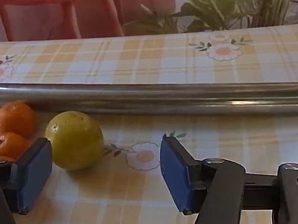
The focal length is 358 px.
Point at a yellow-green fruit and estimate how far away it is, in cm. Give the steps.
Location: (76, 140)
Edges: (65, 112), (85, 168)
Size in the image = sqrt((85 - 65)**2 + (168 - 112)**2) = 59 px
Real size ~ 4.7 cm
Distance from the camera = focal length * real size / size in the image = 358 * 4.7 / 59 = 28.5 cm
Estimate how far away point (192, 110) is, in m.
0.293
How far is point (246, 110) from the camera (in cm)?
28.0
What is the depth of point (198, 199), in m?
0.095
